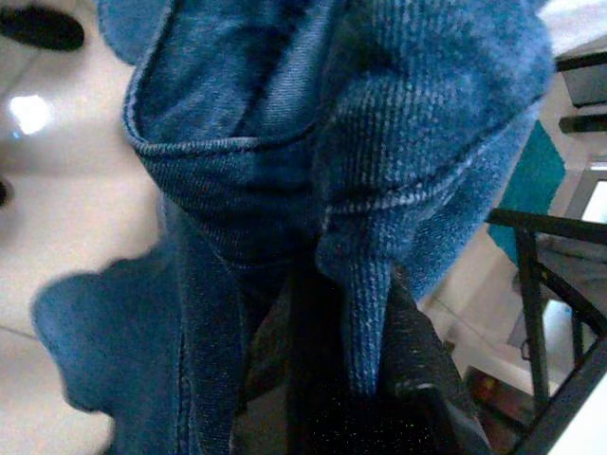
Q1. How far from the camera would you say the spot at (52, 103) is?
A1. 65.1 cm.

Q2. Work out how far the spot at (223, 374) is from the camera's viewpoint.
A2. 10.0 cm.

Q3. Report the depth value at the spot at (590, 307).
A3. 59.1 cm.

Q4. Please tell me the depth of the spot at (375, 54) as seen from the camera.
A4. 5.7 cm.

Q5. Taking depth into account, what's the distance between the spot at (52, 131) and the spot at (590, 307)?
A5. 92.7 cm.

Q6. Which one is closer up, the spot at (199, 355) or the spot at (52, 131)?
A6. The spot at (199, 355).

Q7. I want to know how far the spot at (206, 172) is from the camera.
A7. 7.6 cm.

